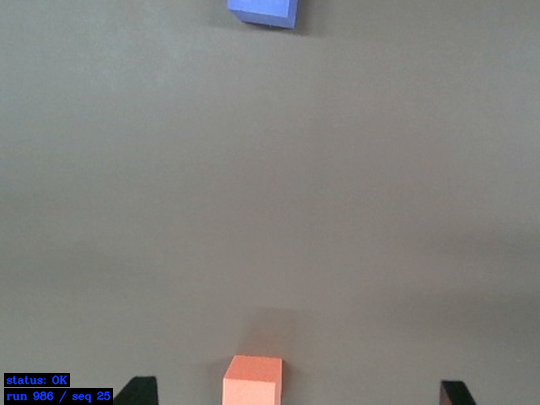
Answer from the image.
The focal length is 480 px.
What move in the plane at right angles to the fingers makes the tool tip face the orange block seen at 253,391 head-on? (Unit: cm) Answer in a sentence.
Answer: For a straight-on approach to the orange block seen at 253,391, shift the end effector 7.7 cm to the left and 18.5 cm down.
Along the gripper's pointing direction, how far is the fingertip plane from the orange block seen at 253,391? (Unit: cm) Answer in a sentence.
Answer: The approach depth from the fingertips to the orange block seen at 253,391 is about 36.2 cm.
